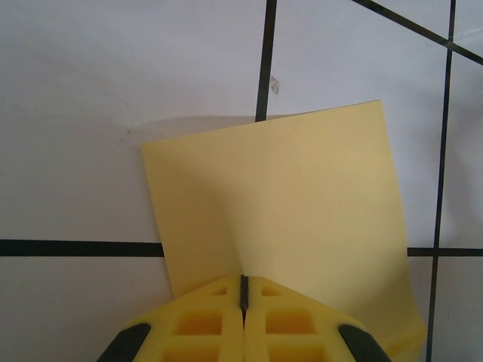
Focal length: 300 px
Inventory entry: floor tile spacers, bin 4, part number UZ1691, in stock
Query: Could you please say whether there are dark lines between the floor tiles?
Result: Yes, there are.
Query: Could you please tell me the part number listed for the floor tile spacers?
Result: The part number listed is UZ1691.
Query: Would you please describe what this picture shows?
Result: A yellow gripper is positioned over a flat, pale orange-yellow square that looks like paper, lying on a light tiled floor with dark grout lines.
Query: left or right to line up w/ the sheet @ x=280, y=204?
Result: Right
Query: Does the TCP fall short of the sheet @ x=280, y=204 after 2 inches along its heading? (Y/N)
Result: N
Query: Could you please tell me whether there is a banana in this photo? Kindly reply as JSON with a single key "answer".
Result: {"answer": "no"}
